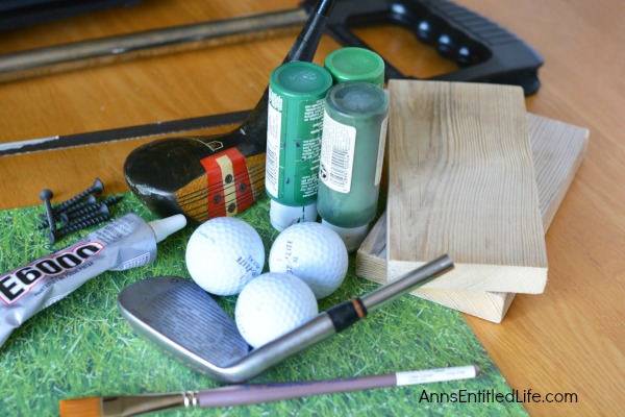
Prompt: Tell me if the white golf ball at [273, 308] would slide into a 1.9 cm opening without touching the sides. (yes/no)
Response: No.

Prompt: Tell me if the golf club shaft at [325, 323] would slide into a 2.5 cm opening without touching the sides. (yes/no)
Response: Yes.

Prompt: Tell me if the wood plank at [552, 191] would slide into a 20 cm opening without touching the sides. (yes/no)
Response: Yes.

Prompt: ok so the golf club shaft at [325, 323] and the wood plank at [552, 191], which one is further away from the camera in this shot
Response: wood plank

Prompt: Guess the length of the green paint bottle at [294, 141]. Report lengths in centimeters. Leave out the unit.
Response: 9.5

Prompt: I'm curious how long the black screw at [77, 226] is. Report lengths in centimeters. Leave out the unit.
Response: 4.0

